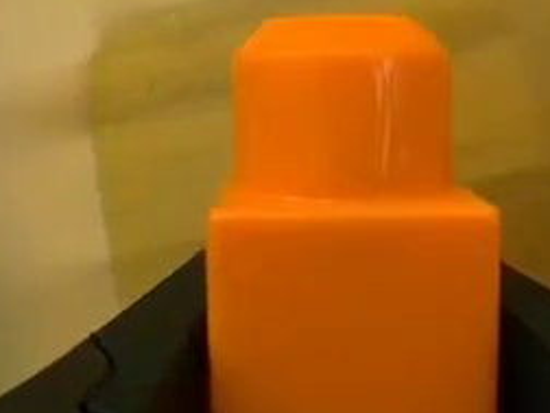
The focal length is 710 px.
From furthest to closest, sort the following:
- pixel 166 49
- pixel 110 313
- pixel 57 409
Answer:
1. pixel 110 313
2. pixel 166 49
3. pixel 57 409

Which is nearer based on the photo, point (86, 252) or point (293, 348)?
point (293, 348)

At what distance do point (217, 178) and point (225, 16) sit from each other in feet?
0.11

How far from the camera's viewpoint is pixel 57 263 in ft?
0.56

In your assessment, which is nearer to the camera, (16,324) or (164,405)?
(164,405)

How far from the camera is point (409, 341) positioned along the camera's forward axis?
7.9cm

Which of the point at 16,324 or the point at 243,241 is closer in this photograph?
the point at 243,241

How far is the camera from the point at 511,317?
82mm

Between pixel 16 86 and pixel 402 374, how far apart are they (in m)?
0.12

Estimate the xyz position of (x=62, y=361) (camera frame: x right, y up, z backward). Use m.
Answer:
(-0.021, -0.015, -0.070)

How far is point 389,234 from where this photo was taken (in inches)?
3.02

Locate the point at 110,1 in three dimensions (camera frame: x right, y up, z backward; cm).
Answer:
(-3.6, 4.5, -15.0)

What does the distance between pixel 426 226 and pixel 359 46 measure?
0.02 metres

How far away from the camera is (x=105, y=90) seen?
0.15 m

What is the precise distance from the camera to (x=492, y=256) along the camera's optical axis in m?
0.08

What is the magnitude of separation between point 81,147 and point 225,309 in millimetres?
94

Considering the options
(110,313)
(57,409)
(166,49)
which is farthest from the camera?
(110,313)

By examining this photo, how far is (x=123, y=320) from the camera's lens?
0.08 meters

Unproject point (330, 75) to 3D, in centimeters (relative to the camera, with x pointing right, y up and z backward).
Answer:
(0.6, 1.5, -7.8)

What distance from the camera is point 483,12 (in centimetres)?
12.6

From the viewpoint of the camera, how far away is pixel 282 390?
0.08m

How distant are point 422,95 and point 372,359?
0.03m
